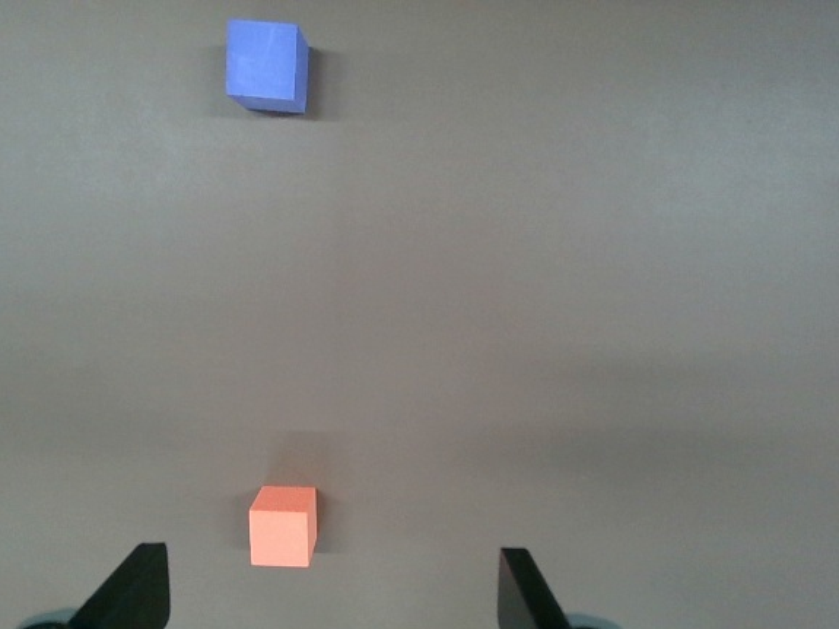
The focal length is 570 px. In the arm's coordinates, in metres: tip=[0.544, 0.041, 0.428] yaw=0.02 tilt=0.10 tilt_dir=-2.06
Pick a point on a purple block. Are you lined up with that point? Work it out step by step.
Purple block: pixel (266, 66)
Where the gripper would land: (380, 327)
Error right in the image ≈ -0.095 m
Error up in the image ≈ 0.236 m
Image right, in the arm's axes = (cos(yaw), sin(yaw)) = (cos(0.02), sin(0.02)) = (1.000, 0.020)
Image up, in the arm's axes = (-sin(yaw), cos(yaw)) = (-0.020, 1.000)
Move = error right * image right + error up * image up = -0.095 * (1.000, 0.020) + 0.236 * (-0.020, 1.000) = (-0.100, 0.234) m
New position = tip + move = (0.544, 0.041) + (-0.100, 0.234) = (0.444, 0.275) m
Length of the move = sqrt((-0.100)^2 + 0.234^2) = 0.254 m
Lined up (within 0.02 m)? 0.254 >= 0.02, so no
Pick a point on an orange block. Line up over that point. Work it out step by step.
Orange block: pixel (282, 527)
Where the gripper would land: (380, 327)
Error right in the image ≈ -0.101 m
Error up in the image ≈ -0.199 m
Image right, in the arm's axes = (cos(yaw), sin(yaw)) = (cos(0.02), sin(0.02)) = (1.000, 0.020)
Image up, in the arm's axes = (-sin(yaw), cos(yaw)) = (-0.020, 1.000)
Move = error right * image right + error up * image up = -0.101 * (1.000, 0.020) + (-0.199) * (-0.020, 1.000) = (-0.097, -0.201) m
New position = tip + move = (0.544, 0.041) + (-0.097, -0.201) = (0.447, -0.160) m
Length of the move = sqrt((-0.097)^2 + (-0.201)^2) = 0.223 m
Lined up before the move (within 0.02 m)? 0.223 >= 0.02, so no
